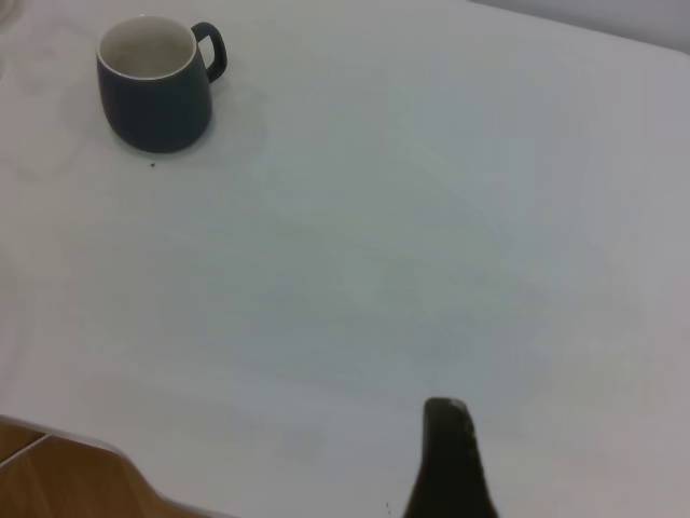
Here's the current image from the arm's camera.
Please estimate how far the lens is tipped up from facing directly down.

~32°

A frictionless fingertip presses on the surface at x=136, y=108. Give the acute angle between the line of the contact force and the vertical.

~89°

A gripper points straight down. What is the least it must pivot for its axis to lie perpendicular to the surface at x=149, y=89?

~86°

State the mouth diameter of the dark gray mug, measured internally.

~69 millimeters

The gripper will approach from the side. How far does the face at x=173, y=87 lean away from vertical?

~5°

